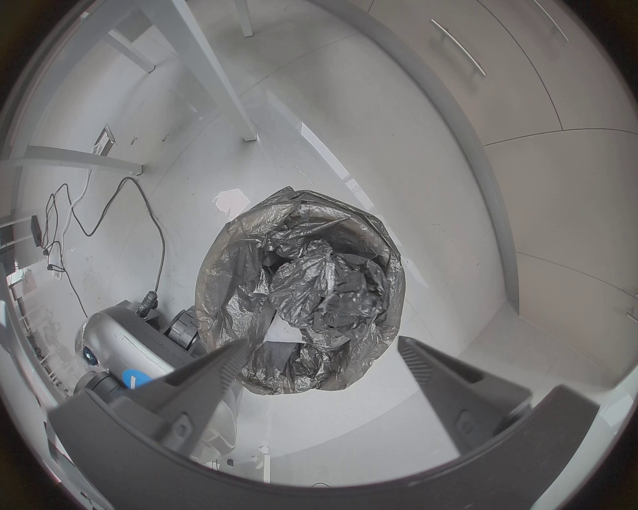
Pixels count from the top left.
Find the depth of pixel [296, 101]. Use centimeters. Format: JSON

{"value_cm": 31.9}

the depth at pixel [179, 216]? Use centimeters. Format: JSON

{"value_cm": 34.5}

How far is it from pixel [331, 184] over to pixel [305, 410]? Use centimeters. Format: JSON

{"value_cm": 84.1}

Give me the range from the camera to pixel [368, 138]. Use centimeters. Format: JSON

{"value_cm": 36.2}

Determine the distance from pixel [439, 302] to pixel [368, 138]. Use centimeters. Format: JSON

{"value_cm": 55.5}

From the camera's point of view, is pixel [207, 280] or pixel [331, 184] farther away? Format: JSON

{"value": "pixel [331, 184]"}

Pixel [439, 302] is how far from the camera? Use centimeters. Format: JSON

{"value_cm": 51.0}

